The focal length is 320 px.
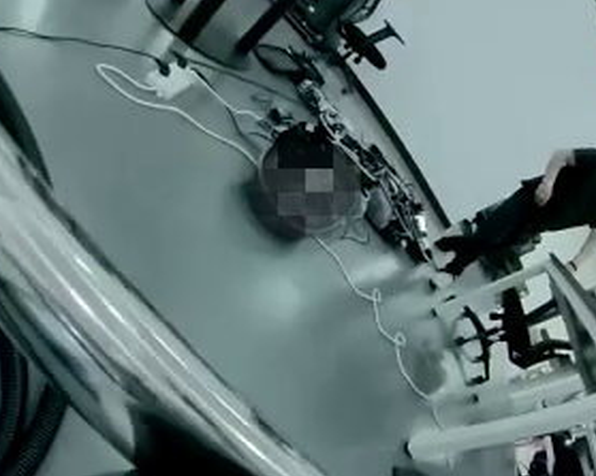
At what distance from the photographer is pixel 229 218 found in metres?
0.860

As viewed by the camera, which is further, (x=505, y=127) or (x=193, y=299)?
(x=505, y=127)

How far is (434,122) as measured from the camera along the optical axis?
11.485 feet

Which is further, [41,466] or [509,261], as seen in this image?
[509,261]

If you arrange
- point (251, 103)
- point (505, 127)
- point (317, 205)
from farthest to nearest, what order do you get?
point (505, 127)
point (251, 103)
point (317, 205)

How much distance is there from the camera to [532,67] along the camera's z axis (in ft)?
9.543

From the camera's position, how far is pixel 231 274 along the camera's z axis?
0.759 metres

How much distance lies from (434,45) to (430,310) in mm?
2944

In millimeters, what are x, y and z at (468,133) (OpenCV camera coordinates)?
(1850, -1201, 3393)

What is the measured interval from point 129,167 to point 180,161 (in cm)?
16.4

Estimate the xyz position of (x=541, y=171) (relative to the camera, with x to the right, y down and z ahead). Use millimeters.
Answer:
(2646, -837, 3182)

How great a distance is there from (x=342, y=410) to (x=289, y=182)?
66.0 centimetres

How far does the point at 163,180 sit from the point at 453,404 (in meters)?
1.713

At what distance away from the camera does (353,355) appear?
0.976 m

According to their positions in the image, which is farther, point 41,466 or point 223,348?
point 223,348

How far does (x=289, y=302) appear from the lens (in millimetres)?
871

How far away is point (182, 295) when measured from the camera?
0.624m

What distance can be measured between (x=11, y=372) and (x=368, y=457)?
2.915ft

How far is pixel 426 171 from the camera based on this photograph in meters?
3.696

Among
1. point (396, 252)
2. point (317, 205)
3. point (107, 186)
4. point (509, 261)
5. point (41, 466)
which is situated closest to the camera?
point (41, 466)

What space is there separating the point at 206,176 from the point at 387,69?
338.2 centimetres

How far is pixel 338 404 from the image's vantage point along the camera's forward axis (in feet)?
2.634

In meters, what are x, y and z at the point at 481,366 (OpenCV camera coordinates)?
(1.580, 1.013, 2.388)
